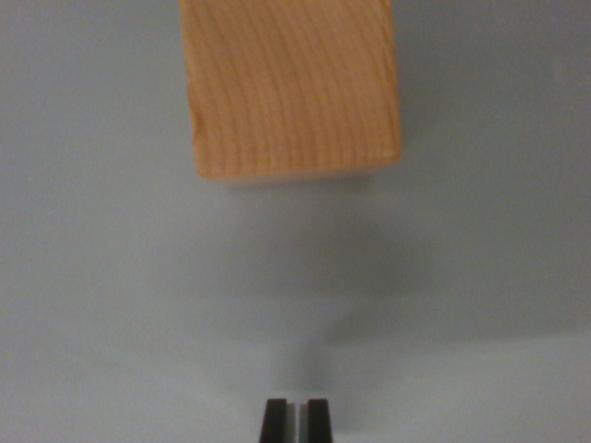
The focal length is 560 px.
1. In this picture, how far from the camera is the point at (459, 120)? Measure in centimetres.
Estimated at 16.3 centimetres.
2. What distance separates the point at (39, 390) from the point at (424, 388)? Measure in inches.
Roughly 4.4 inches in a straight line.
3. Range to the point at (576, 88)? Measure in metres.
About 0.163 metres.
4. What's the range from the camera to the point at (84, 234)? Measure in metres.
Maybe 0.164 metres.
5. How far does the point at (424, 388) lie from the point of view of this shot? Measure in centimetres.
Estimated at 16.7 centimetres.
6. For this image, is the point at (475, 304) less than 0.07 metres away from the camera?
nope
